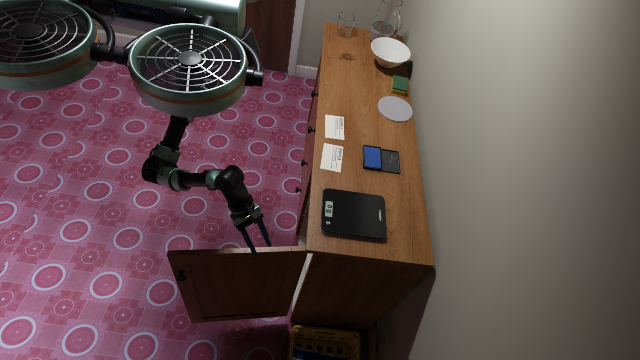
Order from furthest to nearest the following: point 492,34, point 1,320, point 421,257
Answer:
point 1,320, point 421,257, point 492,34

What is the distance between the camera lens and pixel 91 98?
2.42m

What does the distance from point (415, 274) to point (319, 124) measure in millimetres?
670

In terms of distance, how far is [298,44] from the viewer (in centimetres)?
266.6

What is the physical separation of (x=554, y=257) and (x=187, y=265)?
3.225 ft

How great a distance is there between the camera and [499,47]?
103.8 centimetres

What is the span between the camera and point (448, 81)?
1.35 meters

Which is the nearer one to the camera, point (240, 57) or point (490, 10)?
point (240, 57)

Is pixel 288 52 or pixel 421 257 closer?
pixel 421 257

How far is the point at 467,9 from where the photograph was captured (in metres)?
1.28

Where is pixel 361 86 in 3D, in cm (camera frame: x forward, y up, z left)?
(168.0, 41.8, -18.6)

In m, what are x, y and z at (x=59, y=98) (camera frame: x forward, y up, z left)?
(2.372, 0.514, 1.644)

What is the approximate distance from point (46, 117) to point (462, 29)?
235.8cm

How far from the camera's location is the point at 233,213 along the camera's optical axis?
102.3 cm

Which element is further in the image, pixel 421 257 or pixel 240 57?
pixel 421 257

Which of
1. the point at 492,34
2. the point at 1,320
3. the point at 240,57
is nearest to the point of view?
the point at 240,57

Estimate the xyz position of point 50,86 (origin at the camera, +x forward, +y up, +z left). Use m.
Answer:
(0.771, 0.192, 0.553)

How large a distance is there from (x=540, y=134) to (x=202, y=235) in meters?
1.66

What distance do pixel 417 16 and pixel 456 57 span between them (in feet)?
2.09

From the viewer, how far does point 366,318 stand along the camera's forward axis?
170.9 cm

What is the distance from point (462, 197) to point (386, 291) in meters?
0.51

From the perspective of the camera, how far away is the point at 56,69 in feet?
2.46

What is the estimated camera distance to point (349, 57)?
5.880 feet
